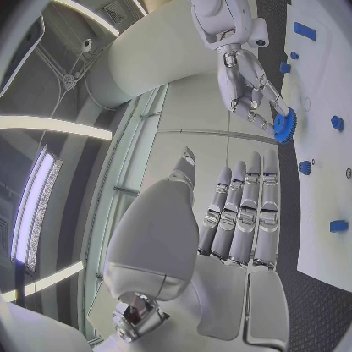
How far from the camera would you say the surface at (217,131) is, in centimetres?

roughly 125.5 centimetres

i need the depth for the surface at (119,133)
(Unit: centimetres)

roughly 175.2 centimetres

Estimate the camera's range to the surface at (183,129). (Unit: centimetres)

roughly 145.3 centimetres

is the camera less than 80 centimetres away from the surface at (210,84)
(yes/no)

no

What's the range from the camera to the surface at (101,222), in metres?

roughly 1.571 metres

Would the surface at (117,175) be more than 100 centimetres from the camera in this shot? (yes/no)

yes

